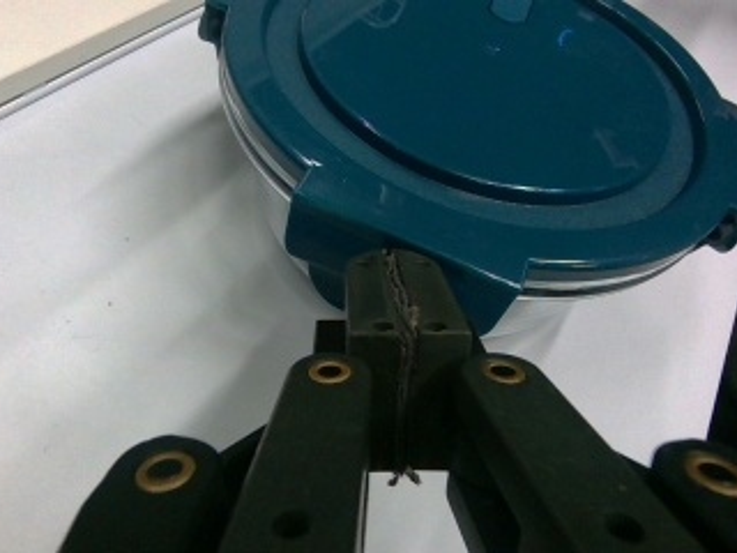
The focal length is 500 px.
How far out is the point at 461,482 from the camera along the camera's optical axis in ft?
0.25

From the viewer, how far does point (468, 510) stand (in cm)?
7.4

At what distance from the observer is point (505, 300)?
9.3 centimetres

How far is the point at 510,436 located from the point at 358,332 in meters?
0.03

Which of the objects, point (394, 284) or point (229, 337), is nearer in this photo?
point (394, 284)

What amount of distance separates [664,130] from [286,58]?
3.88 inches

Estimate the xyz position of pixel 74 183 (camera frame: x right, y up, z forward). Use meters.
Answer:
(-0.106, 0.034, 0.174)

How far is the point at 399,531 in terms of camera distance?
13.5 centimetres

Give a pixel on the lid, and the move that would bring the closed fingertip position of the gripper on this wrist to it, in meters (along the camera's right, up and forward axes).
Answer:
[498,118], offset (0.027, 0.044, 0.003)

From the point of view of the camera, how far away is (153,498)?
5.2 cm

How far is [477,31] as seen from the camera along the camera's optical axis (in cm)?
14.6

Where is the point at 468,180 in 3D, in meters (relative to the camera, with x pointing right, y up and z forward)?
(0.020, 0.019, 0.101)

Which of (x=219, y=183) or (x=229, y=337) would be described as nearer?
(x=229, y=337)

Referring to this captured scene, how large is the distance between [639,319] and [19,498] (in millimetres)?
206

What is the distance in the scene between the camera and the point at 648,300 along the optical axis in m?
0.20

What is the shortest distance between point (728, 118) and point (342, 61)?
11.1cm

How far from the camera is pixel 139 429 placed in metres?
0.14
